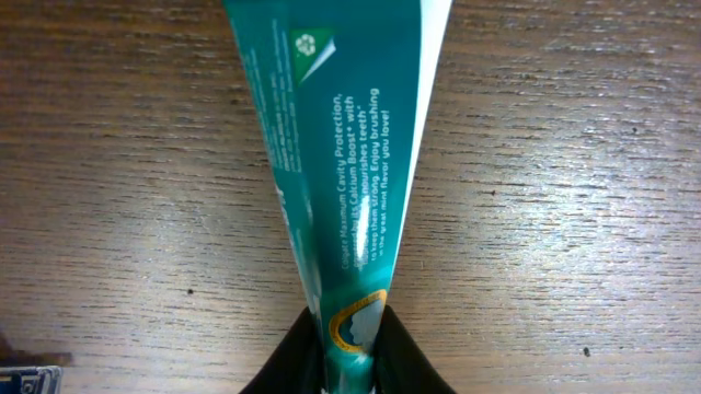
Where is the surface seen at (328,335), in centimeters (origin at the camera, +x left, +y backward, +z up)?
(0.5, -7.0, -2.7)

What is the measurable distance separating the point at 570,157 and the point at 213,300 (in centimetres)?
9.6

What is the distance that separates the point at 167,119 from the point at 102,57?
1.4 cm

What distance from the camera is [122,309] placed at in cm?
10.0

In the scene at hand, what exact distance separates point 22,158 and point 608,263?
0.466ft

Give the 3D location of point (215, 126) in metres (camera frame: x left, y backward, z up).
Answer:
(0.026, -0.069, 0.014)

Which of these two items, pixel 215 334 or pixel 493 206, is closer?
pixel 493 206

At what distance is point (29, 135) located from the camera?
2.69 inches

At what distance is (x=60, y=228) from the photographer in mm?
82

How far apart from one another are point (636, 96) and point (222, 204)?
0.088 meters

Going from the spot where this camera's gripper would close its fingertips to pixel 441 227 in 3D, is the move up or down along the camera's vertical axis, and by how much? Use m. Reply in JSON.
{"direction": "up", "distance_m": 0.027}

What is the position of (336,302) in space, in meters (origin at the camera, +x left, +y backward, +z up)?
(0.003, -0.067, -0.020)

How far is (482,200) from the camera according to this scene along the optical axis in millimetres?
82

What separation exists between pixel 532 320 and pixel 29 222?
0.454ft

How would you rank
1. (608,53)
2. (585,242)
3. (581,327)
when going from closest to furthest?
(608,53), (585,242), (581,327)

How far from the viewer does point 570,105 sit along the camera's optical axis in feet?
0.228

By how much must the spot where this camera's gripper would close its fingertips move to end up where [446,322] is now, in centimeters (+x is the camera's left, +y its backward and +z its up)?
(-3.0, -1.4, -0.5)

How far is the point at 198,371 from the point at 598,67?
0.461 feet

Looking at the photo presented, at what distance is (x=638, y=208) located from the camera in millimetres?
86

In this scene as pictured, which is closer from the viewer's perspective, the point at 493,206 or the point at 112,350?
the point at 493,206

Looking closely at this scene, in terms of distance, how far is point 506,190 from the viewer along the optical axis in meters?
0.081

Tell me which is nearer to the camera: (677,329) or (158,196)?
(158,196)

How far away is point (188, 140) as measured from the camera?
70 mm

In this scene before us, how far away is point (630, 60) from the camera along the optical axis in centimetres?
6.5

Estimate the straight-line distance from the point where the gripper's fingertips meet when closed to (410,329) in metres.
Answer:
0.026

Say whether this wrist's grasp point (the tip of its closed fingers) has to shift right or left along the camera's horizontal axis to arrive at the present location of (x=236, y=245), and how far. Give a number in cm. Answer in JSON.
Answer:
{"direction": "left", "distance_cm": 2.7}

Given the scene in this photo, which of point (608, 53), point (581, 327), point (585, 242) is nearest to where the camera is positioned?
point (608, 53)
